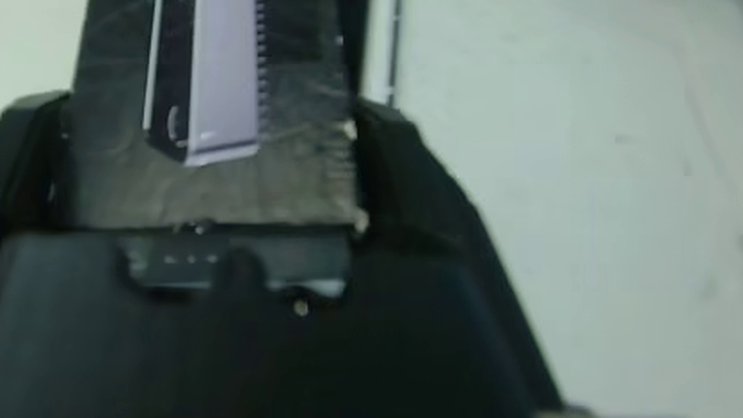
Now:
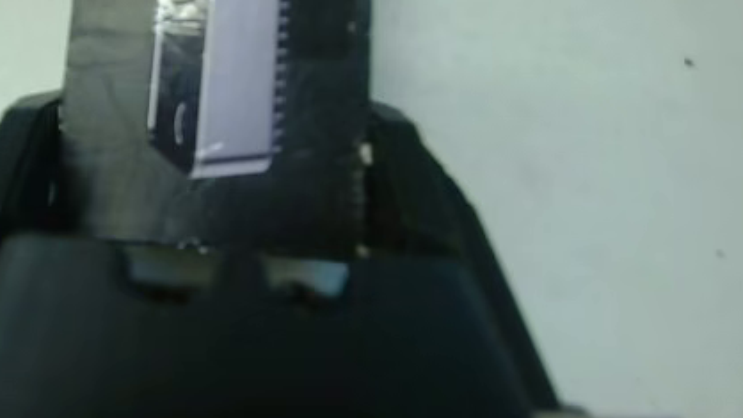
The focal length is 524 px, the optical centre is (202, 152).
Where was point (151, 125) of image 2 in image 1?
moved
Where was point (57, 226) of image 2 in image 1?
on the gripper
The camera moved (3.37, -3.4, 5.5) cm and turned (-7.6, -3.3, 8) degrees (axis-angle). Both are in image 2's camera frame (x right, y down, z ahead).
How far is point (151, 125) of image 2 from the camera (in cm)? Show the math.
Same point in image 1: it moved, so can't triangulate
Estimated depth: about 9.6 cm
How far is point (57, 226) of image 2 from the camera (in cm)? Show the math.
Same point in image 1: it moves with the camera, so can't triangulate
Estimated depth: about 9.4 cm
